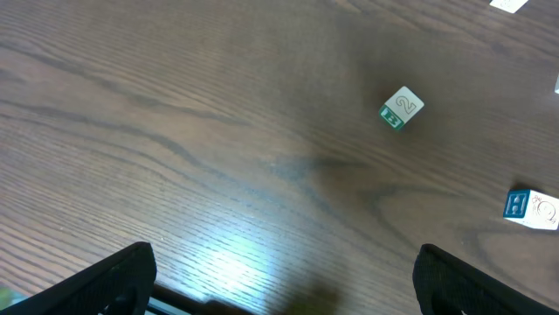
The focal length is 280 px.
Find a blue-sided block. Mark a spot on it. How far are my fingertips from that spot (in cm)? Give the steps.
Where the fingertips would meet: at (278, 258), depth: about 9.5 cm
Blue-sided block: at (519, 196), depth: about 28.6 cm
Forward = object depth - fingertip depth = 28.6 - 9.5 = 19.1 cm
Right of the fingertips: about 24.3 cm
Down from the fingertips: about 0.5 cm
Total distance = sqrt(forward^2 + right^2 + down^2) = sqrt(19.1^2 + 24.3^2 + 0.5^2) = 30.9 cm
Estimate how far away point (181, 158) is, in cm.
33.1
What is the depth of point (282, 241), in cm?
30.8
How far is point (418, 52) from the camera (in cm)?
33.7
